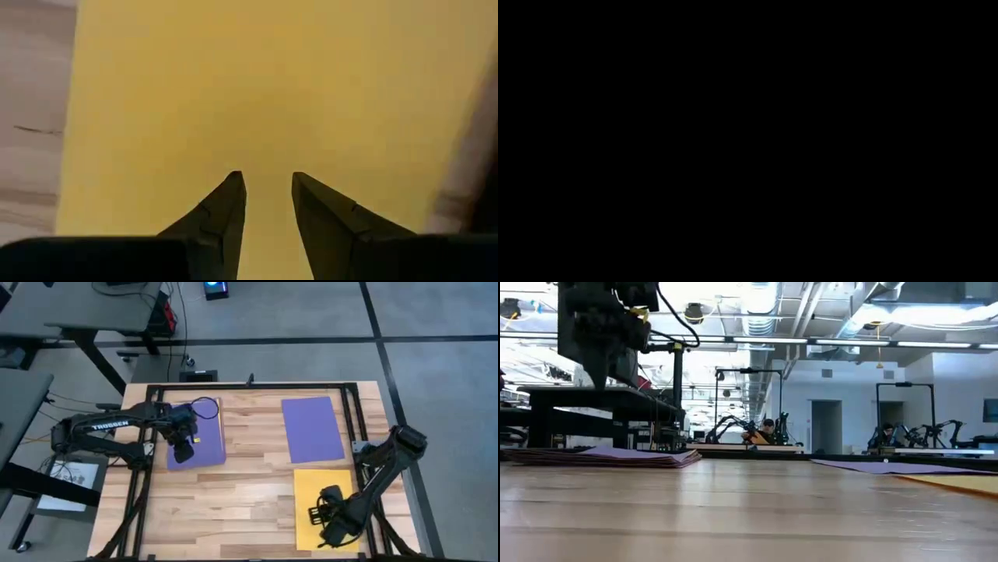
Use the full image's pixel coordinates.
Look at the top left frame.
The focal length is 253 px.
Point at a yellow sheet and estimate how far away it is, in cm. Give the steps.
Pixel: (256, 86)
Opposite edges: (65, 140), (458, 140)
Size in pixels = 458 − 65 = 393 px
Real size ≈ 25.8 cm
Distance from the camera = focal length × real size / size in pixels = 253 × 25.8 / 393 = 16.6 cm
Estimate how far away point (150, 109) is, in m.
0.158
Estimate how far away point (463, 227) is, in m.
0.178
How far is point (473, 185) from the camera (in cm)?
17.3
